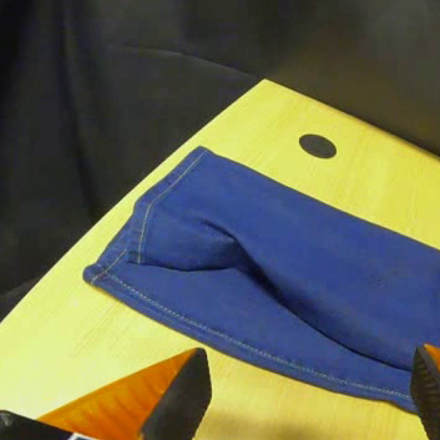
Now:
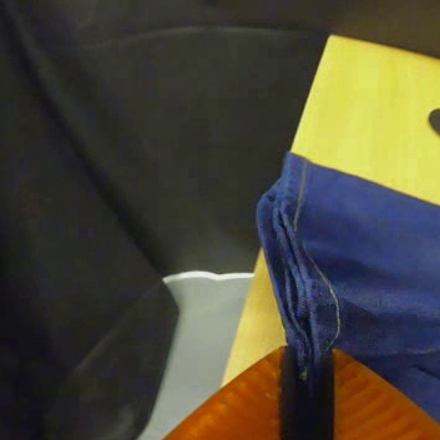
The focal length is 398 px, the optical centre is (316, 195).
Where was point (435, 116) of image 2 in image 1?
[306, 137]
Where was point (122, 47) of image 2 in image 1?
[125, 54]
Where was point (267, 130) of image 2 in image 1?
hidden
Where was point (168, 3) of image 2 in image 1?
[163, 32]
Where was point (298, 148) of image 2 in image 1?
[196, 138]
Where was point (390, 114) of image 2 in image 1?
[274, 130]
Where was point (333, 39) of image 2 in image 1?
[264, 81]
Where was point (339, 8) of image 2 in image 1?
[274, 61]
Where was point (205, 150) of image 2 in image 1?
[158, 144]
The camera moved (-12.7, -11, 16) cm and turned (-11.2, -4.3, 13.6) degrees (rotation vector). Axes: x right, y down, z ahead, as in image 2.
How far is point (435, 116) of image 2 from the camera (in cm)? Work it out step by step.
Match in image 1: (306, 137)
Lens distortion: too large to triangulate
Depth ≈ 38.0 cm
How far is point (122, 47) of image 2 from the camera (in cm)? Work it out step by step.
Match in image 1: (125, 54)
Lens distortion: too large to triangulate
Depth ≈ 39.6 cm
